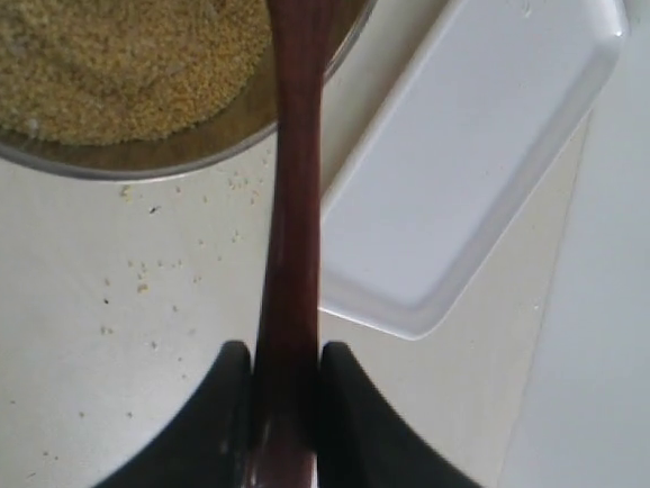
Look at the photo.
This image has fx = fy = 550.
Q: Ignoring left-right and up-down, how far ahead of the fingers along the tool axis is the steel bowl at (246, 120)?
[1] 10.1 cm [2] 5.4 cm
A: [2] 5.4 cm
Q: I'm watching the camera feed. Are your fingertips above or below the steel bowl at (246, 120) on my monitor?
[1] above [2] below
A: [2] below
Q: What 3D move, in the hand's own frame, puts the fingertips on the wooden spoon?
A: 0.1 cm left, 0.7 cm down, 1.9 cm back
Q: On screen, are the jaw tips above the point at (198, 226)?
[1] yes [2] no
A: [2] no
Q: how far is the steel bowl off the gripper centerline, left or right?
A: 1.0 cm left
